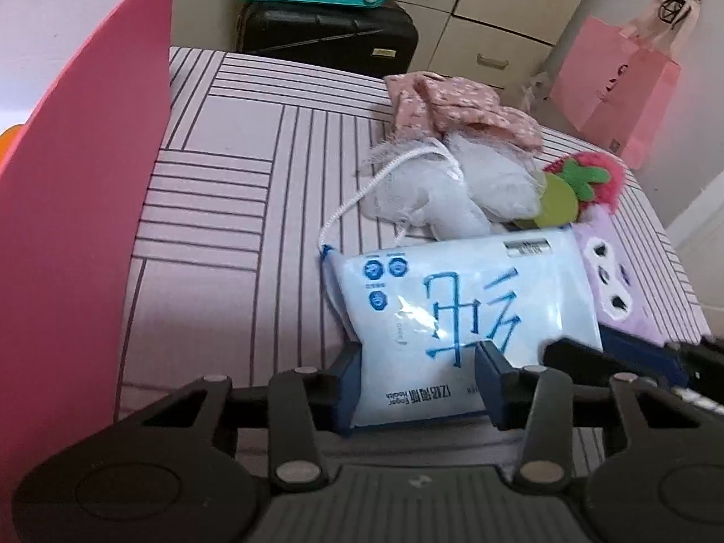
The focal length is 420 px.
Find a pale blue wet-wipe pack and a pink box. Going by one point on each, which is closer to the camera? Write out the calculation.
Pale blue wet-wipe pack: at (458, 312), depth ~ 16.6 cm
Pink box: at (79, 177), depth ~ 9.1 cm
Comparison: 9.1 < 16.6
Closer: pink box
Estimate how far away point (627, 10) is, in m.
0.81
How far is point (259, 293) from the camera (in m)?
0.18
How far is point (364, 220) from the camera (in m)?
0.22
